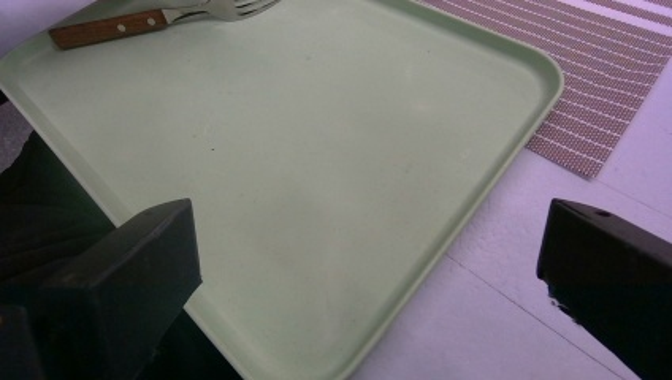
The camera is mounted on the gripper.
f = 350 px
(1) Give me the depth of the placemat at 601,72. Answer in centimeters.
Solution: Its depth is about 24cm.
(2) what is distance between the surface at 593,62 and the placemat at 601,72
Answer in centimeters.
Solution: Close to 1cm.
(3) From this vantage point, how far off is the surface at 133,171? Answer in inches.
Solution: Looks like 9in.
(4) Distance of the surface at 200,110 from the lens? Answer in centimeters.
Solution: Around 25cm.
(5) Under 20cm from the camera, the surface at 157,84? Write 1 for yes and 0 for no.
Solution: 0
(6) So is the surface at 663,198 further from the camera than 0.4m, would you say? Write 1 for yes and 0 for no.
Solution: 0
